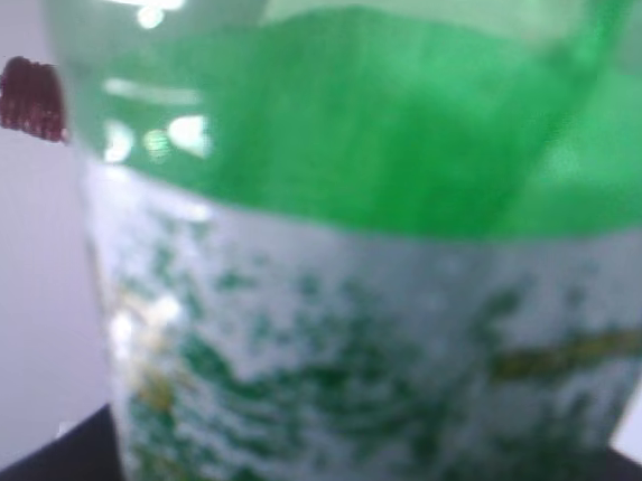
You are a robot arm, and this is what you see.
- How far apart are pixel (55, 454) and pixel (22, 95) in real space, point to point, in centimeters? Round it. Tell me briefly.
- From pixel (55, 454) to pixel (22, 95) it is 19 centimeters.
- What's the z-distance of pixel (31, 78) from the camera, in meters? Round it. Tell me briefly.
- Seen from the camera, pixel (31, 78) lies at a depth of 0.22 meters.
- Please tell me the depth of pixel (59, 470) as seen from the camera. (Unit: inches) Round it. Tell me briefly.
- Along the camera's viewing axis, pixel (59, 470) is 3 inches out.
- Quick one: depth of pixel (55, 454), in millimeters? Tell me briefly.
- The z-distance from the camera to pixel (55, 454) is 72 millimeters.
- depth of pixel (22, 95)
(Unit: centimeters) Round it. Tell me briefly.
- From the viewpoint of this photo, pixel (22, 95) is 22 centimeters away.
